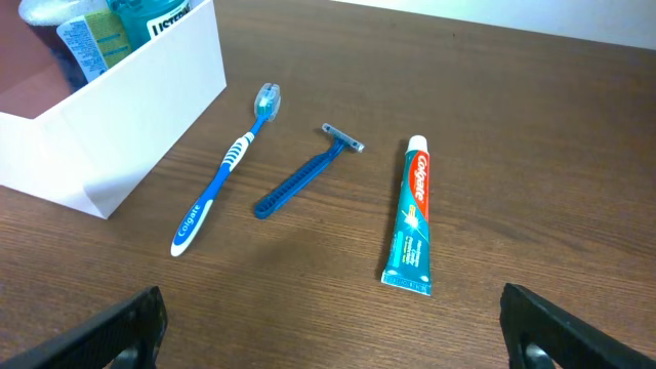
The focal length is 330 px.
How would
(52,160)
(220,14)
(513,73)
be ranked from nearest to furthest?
(52,160) < (513,73) < (220,14)

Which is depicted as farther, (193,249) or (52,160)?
(193,249)

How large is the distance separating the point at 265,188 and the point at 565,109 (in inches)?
14.57

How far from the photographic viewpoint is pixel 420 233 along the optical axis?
24.7cm

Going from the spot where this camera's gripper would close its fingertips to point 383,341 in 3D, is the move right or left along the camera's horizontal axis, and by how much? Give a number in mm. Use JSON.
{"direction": "right", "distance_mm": 37}

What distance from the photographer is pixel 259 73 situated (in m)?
0.39

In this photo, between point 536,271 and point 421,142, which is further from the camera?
point 421,142

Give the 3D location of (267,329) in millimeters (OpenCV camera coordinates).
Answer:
(-36, 92, 207)

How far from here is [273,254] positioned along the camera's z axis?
0.790ft

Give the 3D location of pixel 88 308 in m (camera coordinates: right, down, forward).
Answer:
(-0.148, 0.078, 0.207)

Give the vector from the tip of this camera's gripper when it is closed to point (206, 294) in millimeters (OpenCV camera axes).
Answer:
(-78, 39, 123)

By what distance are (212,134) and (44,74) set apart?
0.21m

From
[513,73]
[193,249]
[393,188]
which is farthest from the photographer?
[513,73]

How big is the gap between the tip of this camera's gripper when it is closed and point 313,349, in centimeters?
12.6

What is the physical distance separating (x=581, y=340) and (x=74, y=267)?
0.894ft

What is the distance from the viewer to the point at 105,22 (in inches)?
9.65

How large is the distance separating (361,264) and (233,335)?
0.10 metres

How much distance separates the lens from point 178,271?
227 mm

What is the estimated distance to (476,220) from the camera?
0.906 ft

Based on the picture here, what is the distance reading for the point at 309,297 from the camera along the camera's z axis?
0.730ft

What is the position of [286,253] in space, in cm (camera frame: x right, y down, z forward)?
(-2.8, 5.1, 24.2)

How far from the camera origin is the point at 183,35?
0.27 m

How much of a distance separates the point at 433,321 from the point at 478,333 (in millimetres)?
30

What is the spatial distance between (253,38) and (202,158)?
0.23 meters

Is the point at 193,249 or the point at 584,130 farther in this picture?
the point at 584,130

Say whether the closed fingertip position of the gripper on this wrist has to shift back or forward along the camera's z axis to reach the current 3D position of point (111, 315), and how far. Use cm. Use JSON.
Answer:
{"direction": "back", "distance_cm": 2.1}

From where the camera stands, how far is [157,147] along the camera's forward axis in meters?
0.28
